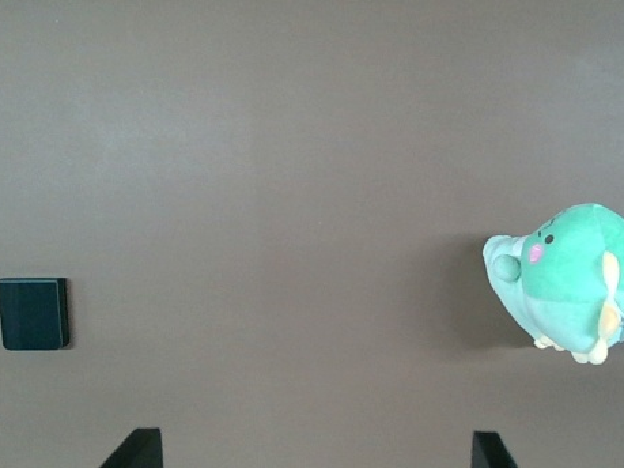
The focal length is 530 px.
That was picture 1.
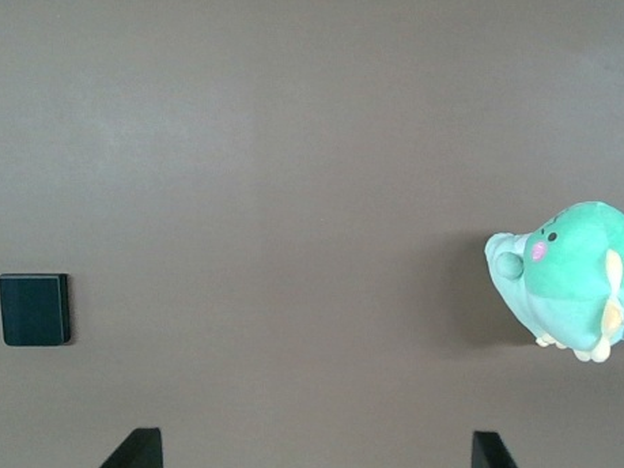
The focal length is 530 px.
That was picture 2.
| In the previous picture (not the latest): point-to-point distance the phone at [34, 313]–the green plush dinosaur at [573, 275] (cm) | 58.1 |
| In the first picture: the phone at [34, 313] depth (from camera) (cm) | 60.6 |
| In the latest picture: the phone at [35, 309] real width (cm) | 7.8 |
